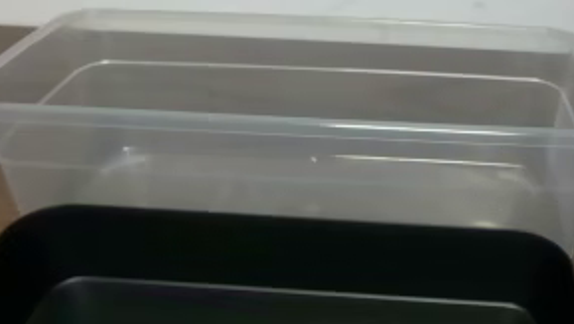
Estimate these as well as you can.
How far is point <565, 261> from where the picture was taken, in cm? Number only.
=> 28.5
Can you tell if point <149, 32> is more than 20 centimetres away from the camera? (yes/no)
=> yes
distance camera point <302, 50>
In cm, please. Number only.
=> 41.8
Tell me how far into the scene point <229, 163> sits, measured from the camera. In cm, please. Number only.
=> 32.4
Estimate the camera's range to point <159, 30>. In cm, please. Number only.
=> 43.2
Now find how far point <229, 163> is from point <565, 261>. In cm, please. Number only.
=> 16.7
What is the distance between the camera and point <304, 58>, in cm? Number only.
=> 42.0
